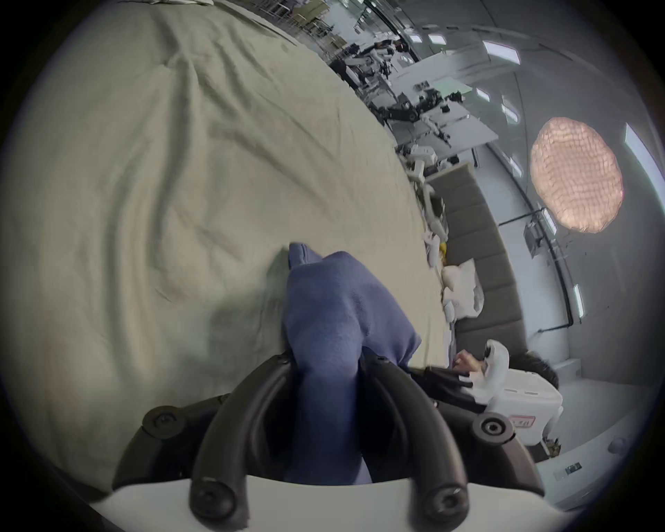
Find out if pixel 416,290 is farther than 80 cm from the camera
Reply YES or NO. NO
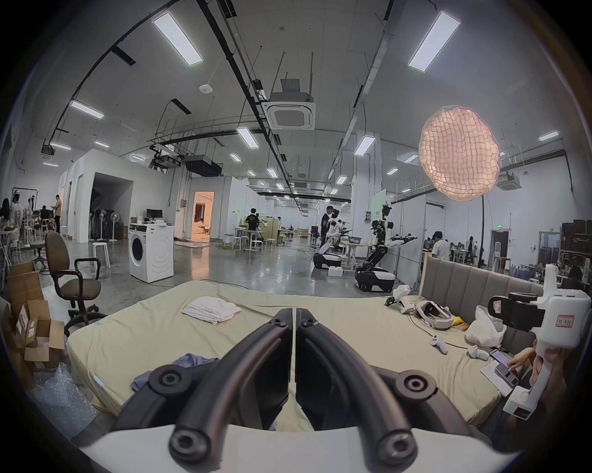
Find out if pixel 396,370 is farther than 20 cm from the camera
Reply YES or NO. YES
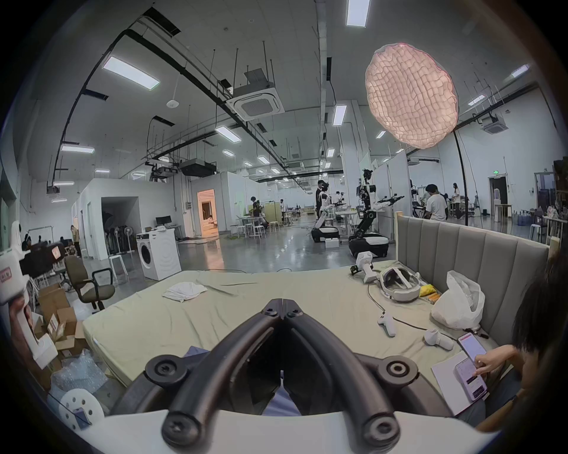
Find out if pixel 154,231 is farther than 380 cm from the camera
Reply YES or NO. NO
